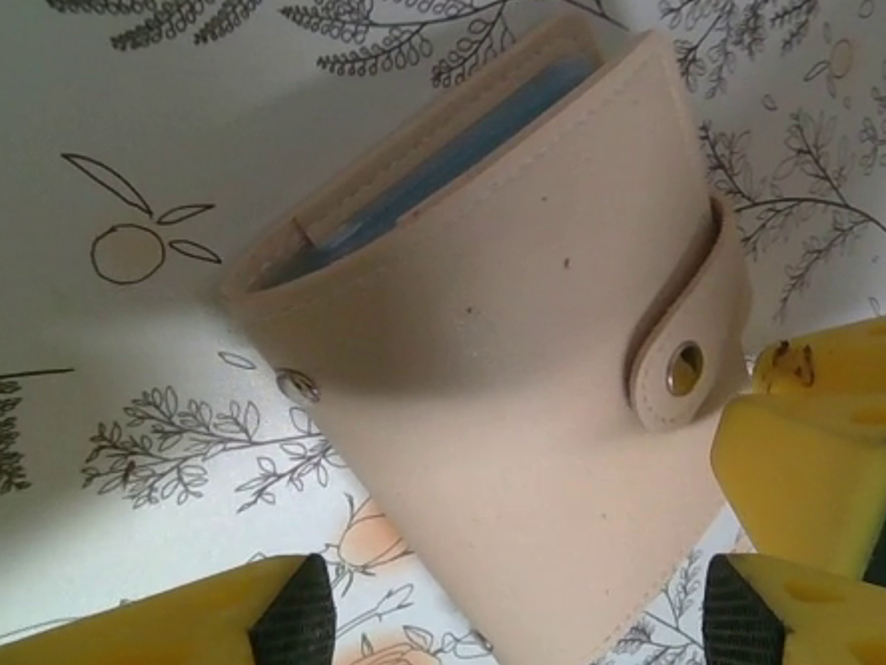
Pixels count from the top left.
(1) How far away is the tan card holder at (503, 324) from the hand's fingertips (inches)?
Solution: 1.4 inches
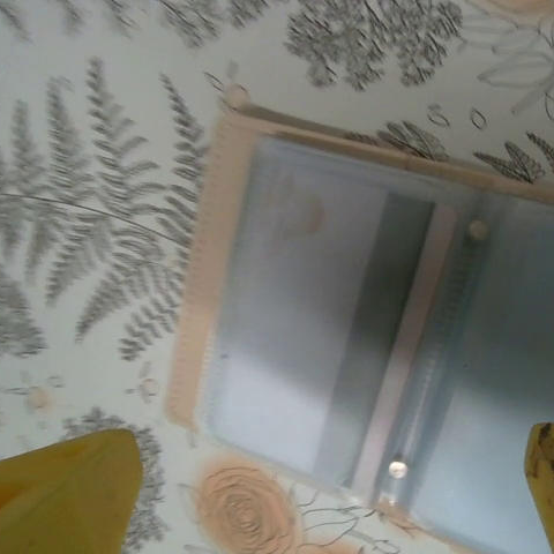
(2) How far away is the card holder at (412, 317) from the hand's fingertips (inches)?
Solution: 1.7 inches
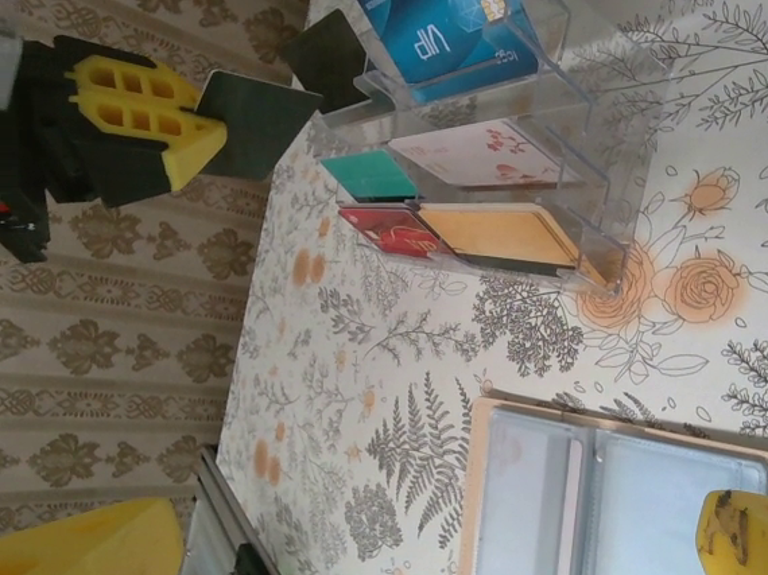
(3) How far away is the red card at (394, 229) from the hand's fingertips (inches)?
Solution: 9.7 inches
